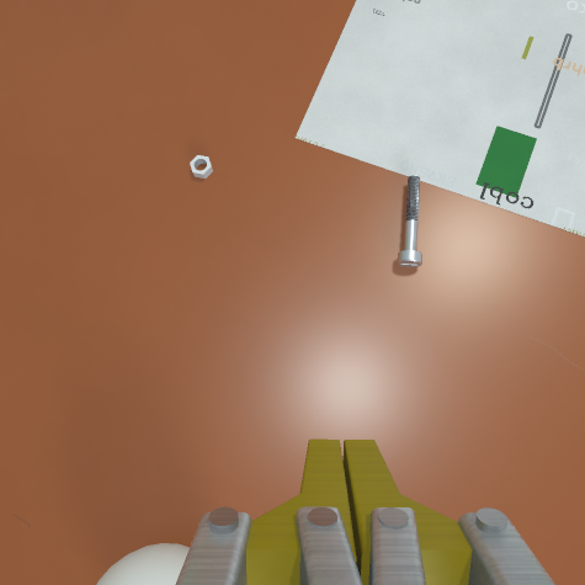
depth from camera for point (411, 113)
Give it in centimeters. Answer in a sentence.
The camera is 28.2 cm from point (411, 113).
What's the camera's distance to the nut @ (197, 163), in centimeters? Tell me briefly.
28.1 cm or so.
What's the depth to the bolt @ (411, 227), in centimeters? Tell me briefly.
Close to 25.8 cm.
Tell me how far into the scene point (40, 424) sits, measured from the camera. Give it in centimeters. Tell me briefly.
Somewhere near 25.5 cm.
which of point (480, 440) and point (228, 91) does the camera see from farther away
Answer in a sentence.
That's point (228, 91).
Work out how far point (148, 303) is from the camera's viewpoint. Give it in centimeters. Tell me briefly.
Roughly 26.6 cm.
